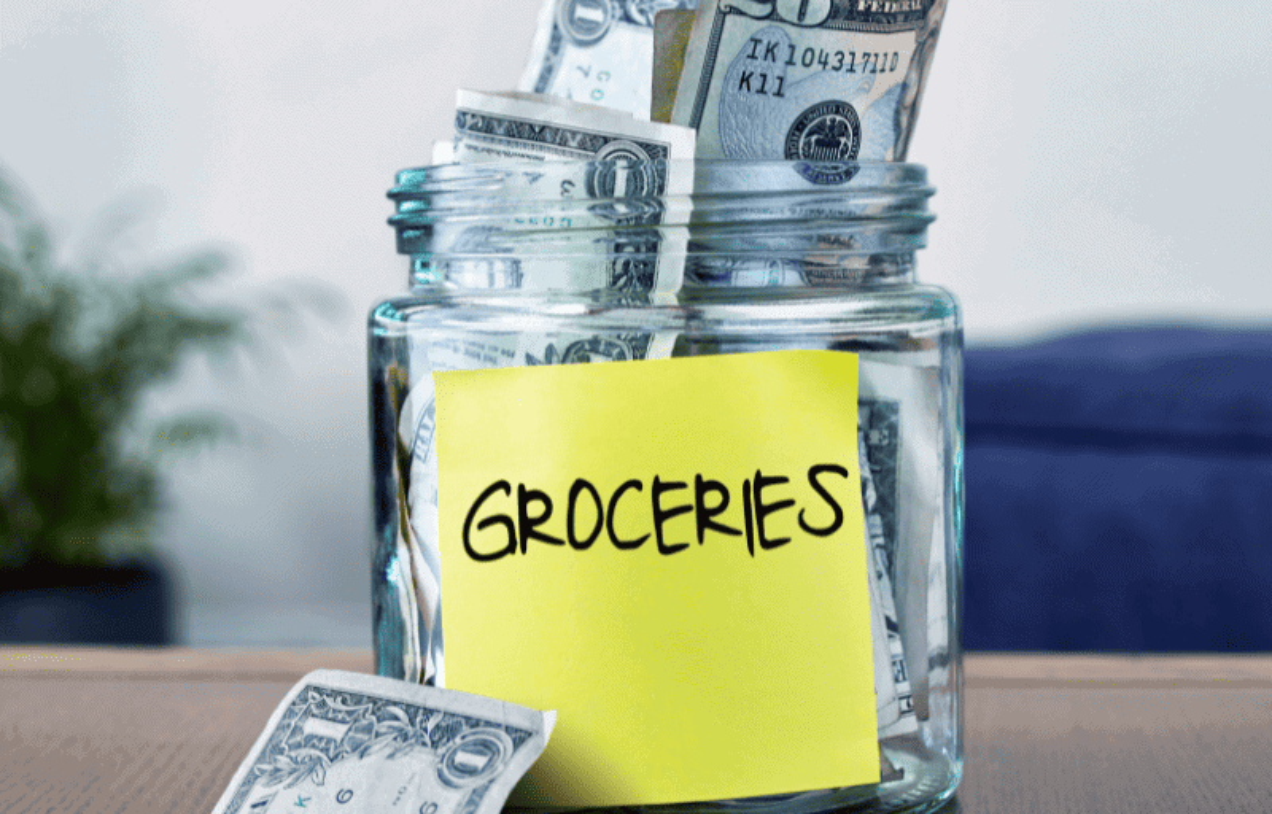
How far is the folded dollar bill at pixel column 570, row 199 located from the dollar bill at pixel column 907, row 493?
Answer: 8.4 cm
